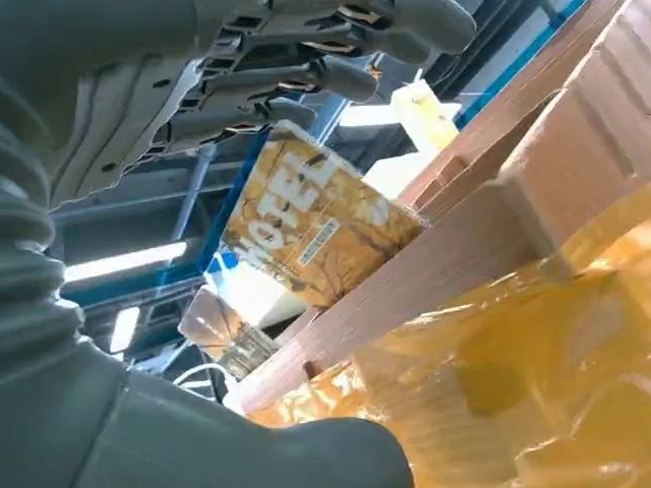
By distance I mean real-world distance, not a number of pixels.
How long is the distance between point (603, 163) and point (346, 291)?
69mm

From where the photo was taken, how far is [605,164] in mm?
78

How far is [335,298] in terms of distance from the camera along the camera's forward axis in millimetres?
125

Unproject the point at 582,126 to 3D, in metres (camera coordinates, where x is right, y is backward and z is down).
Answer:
(0.050, -0.080, -0.023)

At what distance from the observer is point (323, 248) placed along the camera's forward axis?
0.11m

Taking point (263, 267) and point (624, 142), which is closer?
point (624, 142)

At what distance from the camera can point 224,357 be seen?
0.684 feet

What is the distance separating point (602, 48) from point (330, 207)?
0.07m

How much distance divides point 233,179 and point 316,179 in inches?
139.28

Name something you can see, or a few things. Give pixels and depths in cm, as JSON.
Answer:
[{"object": "yellow-brown card", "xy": [316, 218], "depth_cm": 10.5}]

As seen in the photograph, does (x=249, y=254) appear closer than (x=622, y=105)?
No

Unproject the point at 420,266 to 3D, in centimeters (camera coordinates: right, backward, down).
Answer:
(2.0, -9.0, 0.5)

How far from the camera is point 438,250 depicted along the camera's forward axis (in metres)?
0.08

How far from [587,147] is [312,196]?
57 mm

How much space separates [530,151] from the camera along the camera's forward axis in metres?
0.07

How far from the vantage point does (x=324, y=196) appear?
9.9cm

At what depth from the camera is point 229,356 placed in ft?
0.67
